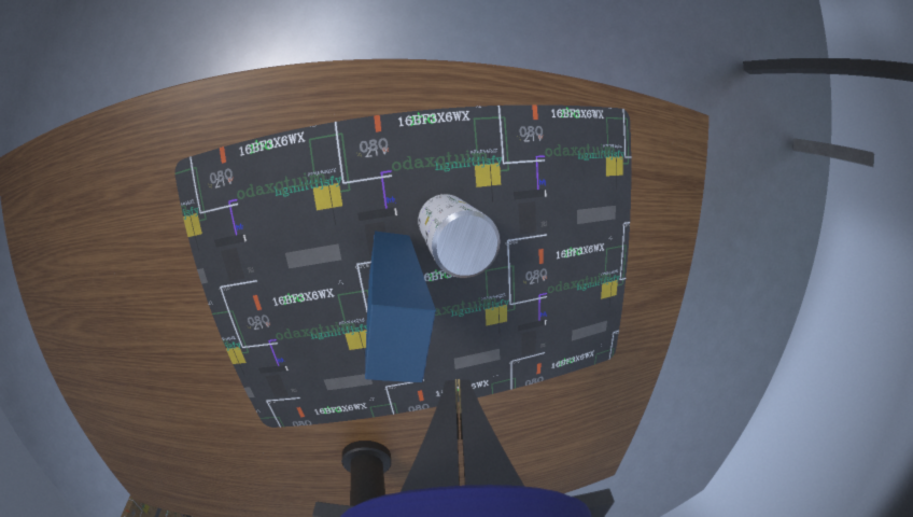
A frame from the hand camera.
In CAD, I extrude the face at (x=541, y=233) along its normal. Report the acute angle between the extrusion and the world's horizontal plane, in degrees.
around 90 deg
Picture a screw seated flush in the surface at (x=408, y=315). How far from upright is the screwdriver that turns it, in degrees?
around 1 deg
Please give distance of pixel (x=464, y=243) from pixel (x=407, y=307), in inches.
around 4.2 in
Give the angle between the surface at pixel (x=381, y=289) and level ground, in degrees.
around 90 deg
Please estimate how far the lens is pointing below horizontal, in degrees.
around 68 deg
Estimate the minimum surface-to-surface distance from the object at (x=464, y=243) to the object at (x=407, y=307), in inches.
around 0.6 in
